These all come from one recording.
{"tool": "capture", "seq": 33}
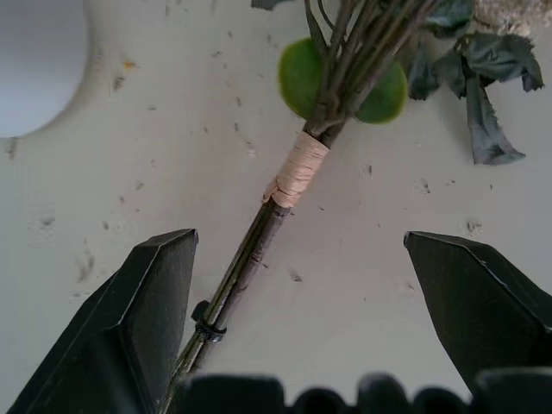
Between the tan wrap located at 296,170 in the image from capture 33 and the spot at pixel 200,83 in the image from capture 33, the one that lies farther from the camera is the spot at pixel 200,83 in the image from capture 33.
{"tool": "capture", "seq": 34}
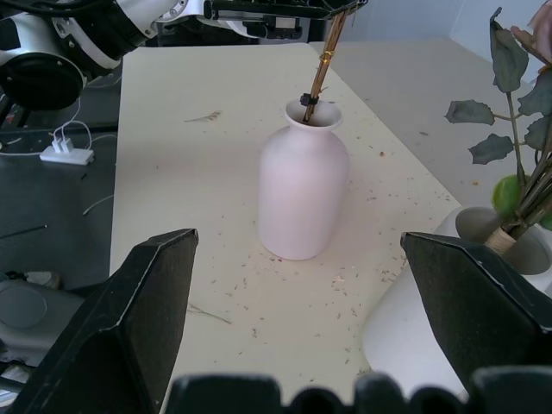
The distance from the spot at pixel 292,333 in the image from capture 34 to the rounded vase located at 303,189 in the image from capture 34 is 0.118 metres.
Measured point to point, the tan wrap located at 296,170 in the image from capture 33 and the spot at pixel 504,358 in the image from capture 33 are 0.086 metres apart.
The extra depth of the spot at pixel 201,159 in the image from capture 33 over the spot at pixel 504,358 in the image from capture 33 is 0.088 metres.
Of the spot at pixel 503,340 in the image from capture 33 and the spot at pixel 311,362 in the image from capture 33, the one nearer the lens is the spot at pixel 503,340 in the image from capture 33.
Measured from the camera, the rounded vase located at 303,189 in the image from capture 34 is 0.272 metres away.
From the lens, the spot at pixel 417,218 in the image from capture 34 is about 0.391 metres away.
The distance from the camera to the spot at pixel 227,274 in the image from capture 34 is 0.317 metres.
